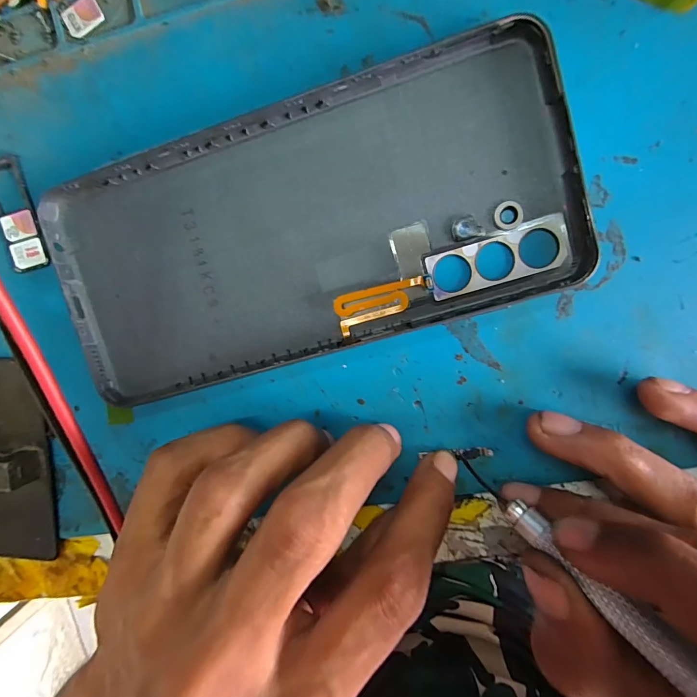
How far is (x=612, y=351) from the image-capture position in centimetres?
11.5

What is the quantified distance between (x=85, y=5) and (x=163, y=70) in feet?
0.105

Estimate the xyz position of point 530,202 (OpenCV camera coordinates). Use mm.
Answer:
(54, -43, 111)

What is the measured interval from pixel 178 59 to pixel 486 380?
0.141 m

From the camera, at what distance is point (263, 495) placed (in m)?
0.094

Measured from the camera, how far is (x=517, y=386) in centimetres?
12.1

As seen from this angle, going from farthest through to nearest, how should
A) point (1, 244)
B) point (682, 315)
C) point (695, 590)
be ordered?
1. point (1, 244)
2. point (682, 315)
3. point (695, 590)

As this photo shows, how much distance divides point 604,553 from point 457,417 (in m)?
0.050

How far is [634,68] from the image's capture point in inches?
4.10

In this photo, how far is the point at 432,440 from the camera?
0.416ft

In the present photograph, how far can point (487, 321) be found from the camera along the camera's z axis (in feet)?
0.390

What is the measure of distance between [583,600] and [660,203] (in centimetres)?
10.8

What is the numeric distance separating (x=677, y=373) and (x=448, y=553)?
0.300 ft

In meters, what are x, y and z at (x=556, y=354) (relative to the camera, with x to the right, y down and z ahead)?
(0.064, 0.002, 0.118)

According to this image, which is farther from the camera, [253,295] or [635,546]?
[253,295]

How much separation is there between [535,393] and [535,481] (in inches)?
1.13

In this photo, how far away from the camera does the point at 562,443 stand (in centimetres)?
11.0

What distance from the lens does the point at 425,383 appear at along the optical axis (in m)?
0.124

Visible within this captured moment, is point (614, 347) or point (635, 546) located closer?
point (635, 546)

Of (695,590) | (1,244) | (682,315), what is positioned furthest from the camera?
(1,244)

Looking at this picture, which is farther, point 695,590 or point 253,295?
point 253,295

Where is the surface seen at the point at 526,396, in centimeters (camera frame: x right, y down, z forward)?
(5.6, 1.5, 12.1)

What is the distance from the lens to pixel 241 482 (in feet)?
0.295
